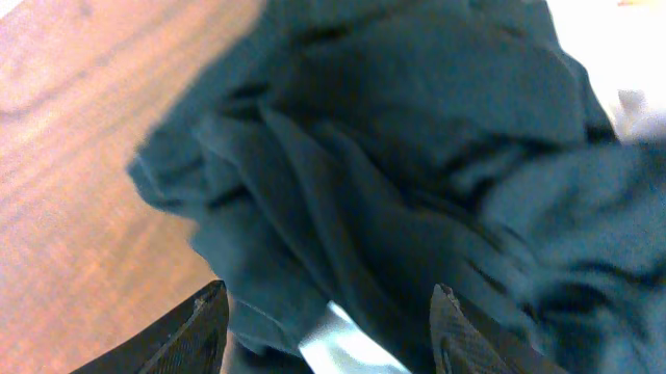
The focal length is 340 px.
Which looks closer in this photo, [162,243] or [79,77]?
[162,243]

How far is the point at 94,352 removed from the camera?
0.236m

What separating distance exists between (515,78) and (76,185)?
0.300m

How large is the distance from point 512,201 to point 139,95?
0.260 metres

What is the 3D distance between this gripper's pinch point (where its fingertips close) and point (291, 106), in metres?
0.130

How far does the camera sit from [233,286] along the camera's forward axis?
0.519 ft

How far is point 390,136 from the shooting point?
0.611 ft

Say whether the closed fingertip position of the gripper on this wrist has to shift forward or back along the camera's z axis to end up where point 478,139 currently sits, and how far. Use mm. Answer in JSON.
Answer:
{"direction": "forward", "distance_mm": 80}

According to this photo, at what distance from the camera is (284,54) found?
8.29 inches

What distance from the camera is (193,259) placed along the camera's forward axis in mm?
233

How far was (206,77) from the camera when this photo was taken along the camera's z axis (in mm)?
227

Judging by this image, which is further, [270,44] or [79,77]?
[79,77]

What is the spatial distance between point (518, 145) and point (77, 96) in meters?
0.309

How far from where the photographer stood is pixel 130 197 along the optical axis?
24.5 centimetres

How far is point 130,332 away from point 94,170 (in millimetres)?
121

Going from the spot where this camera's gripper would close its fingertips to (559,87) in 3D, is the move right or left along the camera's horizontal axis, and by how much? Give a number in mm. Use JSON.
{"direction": "right", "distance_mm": 111}

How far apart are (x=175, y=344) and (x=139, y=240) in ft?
0.676

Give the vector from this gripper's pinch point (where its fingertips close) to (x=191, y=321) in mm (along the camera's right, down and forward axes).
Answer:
(-29, -6, -24)

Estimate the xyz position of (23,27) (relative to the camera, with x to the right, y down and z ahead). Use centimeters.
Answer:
(-25.0, -12.9, 27.3)

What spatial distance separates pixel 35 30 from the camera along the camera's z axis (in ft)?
0.891

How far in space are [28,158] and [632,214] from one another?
386mm

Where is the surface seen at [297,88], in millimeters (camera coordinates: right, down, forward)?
(-19, -57, 198)

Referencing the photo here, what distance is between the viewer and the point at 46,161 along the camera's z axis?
0.844 feet

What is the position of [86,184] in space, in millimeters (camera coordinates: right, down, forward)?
(-182, -1, 251)

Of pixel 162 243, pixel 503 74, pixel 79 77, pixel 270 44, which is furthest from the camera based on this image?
pixel 79 77

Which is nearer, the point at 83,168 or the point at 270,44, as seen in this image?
the point at 270,44

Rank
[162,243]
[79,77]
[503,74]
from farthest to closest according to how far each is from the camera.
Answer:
1. [79,77]
2. [162,243]
3. [503,74]
